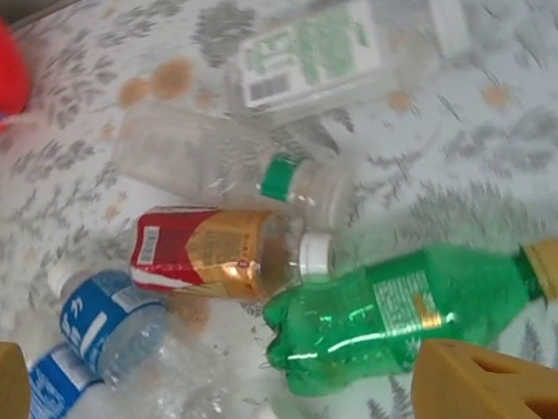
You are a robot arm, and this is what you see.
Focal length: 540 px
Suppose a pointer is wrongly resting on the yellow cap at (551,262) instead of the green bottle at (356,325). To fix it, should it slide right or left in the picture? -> left
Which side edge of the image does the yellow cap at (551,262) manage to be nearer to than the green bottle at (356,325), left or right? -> right
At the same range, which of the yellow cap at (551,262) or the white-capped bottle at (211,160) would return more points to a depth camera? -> the white-capped bottle
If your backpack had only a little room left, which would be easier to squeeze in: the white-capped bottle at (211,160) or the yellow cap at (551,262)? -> the yellow cap
